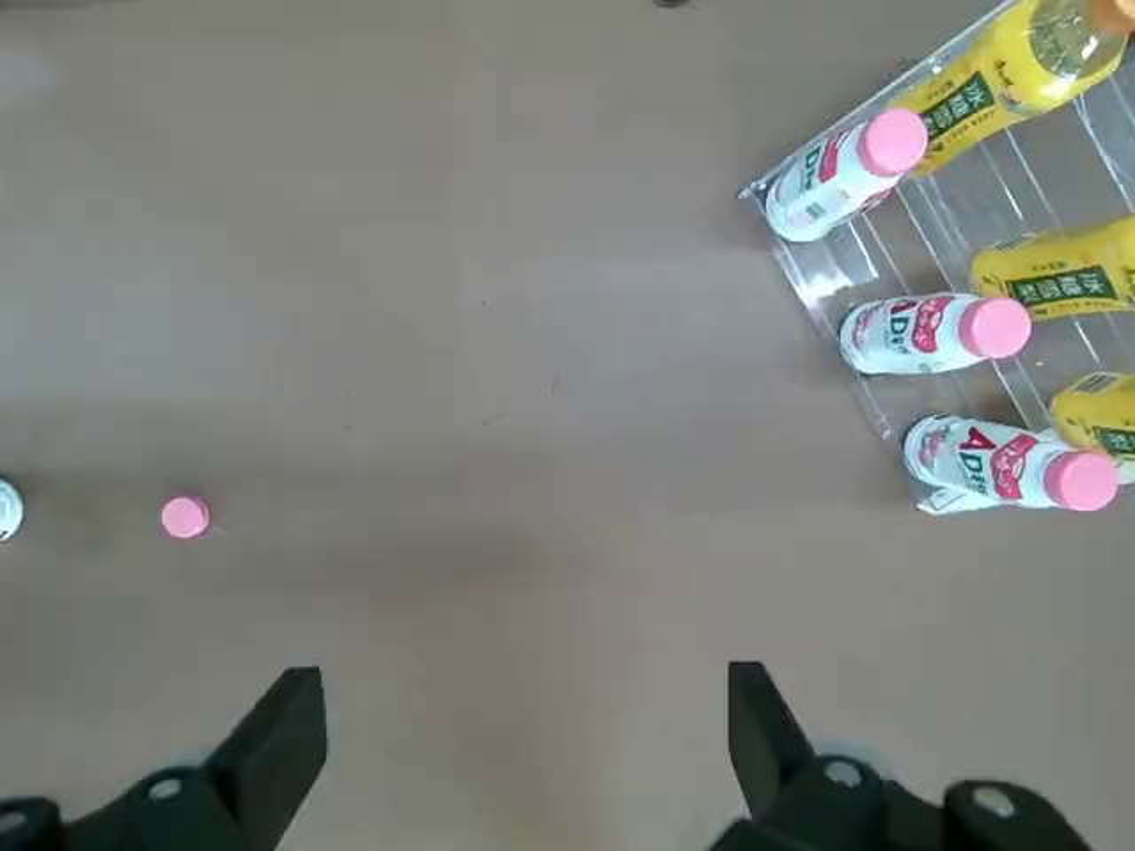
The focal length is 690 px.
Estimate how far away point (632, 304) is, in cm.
64.3
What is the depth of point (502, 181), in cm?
63.2
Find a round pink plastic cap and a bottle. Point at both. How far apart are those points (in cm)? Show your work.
Round pink plastic cap: at (187, 513), depth ≈ 64.8 cm
Bottle: at (853, 167), depth ≈ 45.8 cm
Gap across the image ≈ 61.0 cm
Depth gap = 64.8 − 45.8 = 19.0 cm
Distance = √(gap across the image² + depth gap²) = √(61.0² + 19.0²) = 63.9 cm
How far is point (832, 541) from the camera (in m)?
0.67
